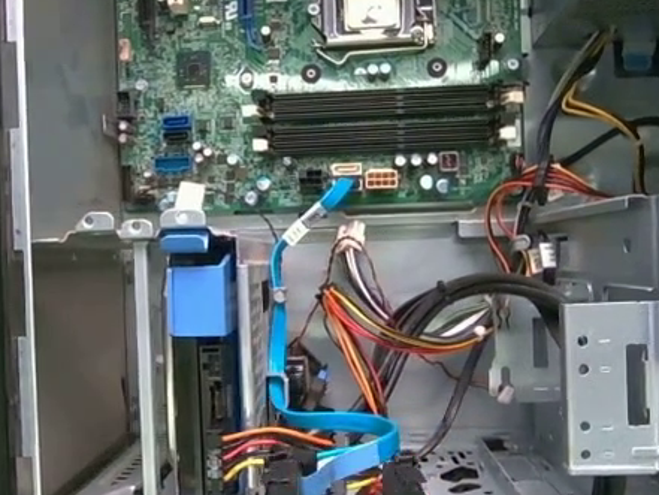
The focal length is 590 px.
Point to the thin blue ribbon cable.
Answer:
[302, 420]

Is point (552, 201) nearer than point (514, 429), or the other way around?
point (552, 201)

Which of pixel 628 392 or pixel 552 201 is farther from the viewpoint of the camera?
pixel 552 201

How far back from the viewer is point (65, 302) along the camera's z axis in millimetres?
290

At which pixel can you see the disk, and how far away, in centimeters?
(202, 389), 22.6 centimeters

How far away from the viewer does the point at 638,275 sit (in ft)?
0.757

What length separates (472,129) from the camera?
0.356m

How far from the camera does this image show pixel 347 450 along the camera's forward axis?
182 millimetres

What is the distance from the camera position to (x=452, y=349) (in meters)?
0.305

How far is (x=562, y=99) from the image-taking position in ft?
1.132

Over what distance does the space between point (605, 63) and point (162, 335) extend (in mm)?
310

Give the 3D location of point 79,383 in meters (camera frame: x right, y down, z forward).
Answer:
(-0.130, 0.071, 0.299)

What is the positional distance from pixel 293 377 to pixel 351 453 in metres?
0.160

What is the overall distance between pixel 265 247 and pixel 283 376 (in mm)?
65

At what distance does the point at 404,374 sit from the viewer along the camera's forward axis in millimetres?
376

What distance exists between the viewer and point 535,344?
1.039 feet

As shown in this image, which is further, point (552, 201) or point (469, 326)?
point (469, 326)

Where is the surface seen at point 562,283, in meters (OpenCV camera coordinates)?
(0.120, 0.019, 0.310)

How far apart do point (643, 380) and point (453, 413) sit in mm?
152
